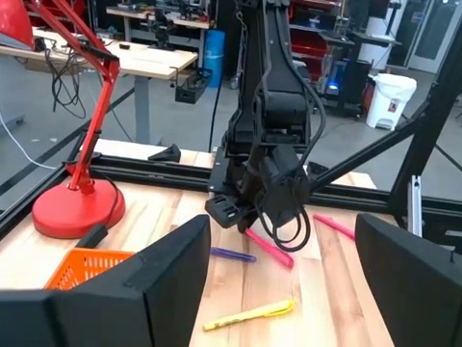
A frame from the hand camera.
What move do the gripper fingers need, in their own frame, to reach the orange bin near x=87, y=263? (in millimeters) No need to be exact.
left 246, down 202, forward 261
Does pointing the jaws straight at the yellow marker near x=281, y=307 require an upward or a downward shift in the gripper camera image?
down
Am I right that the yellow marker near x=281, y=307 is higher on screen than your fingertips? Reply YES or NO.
NO
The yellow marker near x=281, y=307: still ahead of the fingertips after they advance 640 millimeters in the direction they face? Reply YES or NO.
NO
